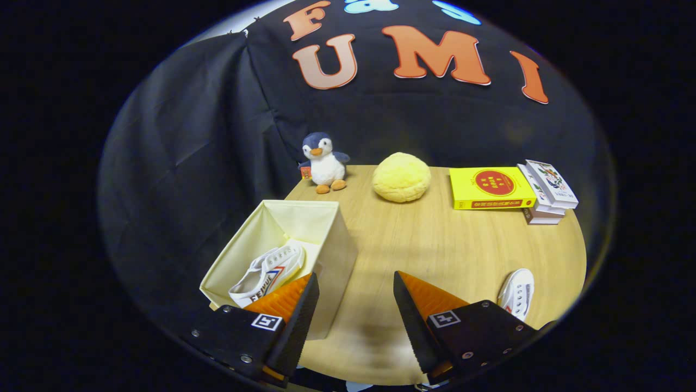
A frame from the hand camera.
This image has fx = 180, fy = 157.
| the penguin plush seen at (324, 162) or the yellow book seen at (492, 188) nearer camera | yellow book |
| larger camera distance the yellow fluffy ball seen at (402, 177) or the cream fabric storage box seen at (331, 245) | yellow fluffy ball |
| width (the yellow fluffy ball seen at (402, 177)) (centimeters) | 15.5 |
